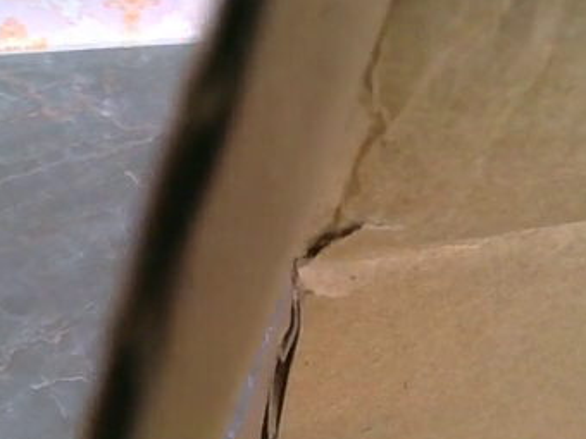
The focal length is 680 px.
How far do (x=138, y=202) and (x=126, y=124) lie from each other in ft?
0.178

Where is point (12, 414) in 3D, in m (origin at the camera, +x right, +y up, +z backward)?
(-0.107, -0.074, -0.246)

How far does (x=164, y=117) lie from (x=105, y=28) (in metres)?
0.085

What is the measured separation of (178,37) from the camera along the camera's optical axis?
422 millimetres

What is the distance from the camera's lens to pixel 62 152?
336mm

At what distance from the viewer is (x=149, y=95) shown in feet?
1.242

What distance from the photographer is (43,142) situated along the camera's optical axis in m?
0.337

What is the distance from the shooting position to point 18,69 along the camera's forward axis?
367mm

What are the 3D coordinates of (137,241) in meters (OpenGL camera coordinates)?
(-0.072, -0.010, -0.309)

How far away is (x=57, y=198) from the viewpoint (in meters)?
0.317

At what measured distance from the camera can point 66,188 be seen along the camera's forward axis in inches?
12.67

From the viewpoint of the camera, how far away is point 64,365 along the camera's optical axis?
0.264 metres

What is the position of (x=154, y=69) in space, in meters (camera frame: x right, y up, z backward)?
(-0.081, 0.087, -0.394)

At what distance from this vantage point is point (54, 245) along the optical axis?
299 mm
